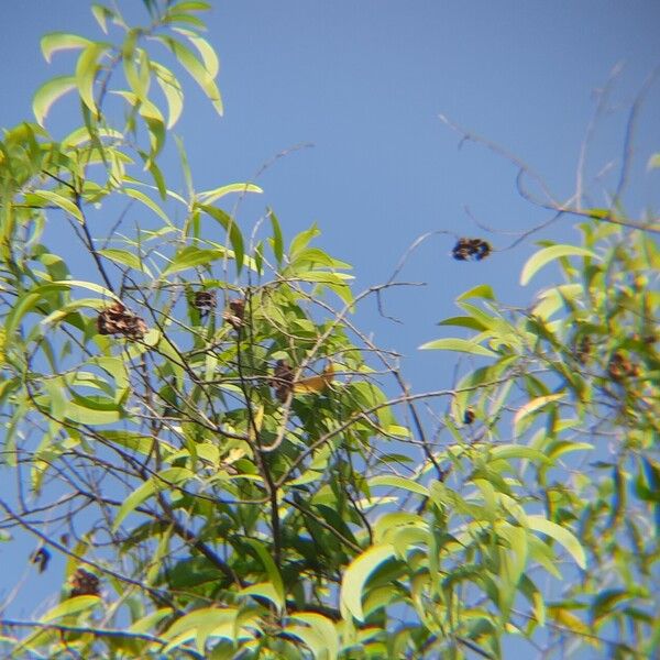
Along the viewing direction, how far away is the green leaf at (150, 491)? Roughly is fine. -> Around 241cm.
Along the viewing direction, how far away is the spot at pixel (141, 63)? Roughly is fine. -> Around 228cm.
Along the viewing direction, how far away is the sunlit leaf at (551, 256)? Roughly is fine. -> Around 236cm.
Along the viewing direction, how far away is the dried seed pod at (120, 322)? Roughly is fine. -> Around 240cm.
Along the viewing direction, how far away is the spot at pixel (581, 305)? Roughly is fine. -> Around 246cm.
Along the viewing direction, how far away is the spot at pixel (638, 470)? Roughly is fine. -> Around 227cm.
